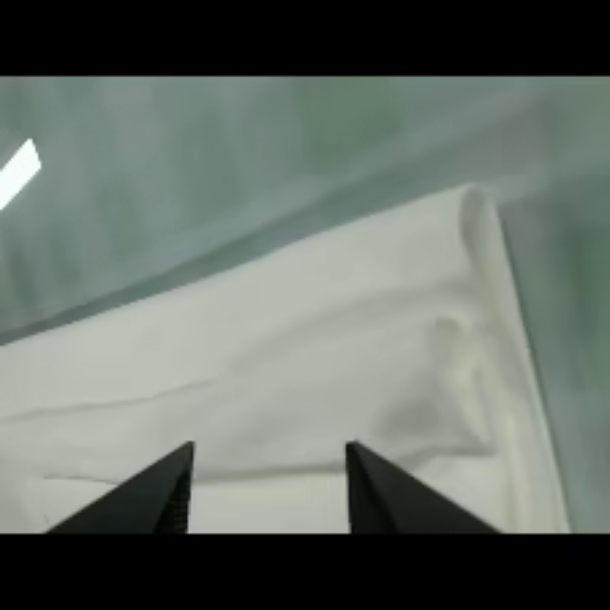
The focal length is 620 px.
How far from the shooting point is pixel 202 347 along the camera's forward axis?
11.91 inches

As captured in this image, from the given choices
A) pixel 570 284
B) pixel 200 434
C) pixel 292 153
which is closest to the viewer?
pixel 570 284

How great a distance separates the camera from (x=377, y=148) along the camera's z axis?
0.650 ft

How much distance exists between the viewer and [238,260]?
26.6 centimetres

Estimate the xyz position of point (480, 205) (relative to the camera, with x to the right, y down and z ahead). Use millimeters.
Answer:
(62, -38, 178)

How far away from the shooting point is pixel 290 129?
22.6 centimetres

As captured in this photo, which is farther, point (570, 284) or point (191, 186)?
point (191, 186)

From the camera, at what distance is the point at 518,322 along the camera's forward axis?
0.179 metres

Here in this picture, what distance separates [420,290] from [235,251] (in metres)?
0.093

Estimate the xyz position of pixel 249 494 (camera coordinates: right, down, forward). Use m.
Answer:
(-0.008, 0.077, 0.310)

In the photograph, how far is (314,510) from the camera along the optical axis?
274 millimetres

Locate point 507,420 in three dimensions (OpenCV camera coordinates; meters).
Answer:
(0.074, 0.025, 0.189)

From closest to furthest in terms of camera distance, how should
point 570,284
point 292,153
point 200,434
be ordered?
point 570,284 < point 292,153 < point 200,434

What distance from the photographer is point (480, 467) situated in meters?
0.201

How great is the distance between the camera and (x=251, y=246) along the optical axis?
25.8 centimetres

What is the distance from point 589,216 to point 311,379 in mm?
122

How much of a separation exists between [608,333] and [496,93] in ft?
0.228

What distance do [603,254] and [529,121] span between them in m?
0.039

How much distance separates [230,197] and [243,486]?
14.2 centimetres

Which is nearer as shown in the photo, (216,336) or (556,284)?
(556,284)

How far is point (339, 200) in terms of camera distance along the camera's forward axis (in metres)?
0.217

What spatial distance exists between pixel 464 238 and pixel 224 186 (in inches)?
4.43

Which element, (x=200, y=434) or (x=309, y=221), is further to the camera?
(x=200, y=434)
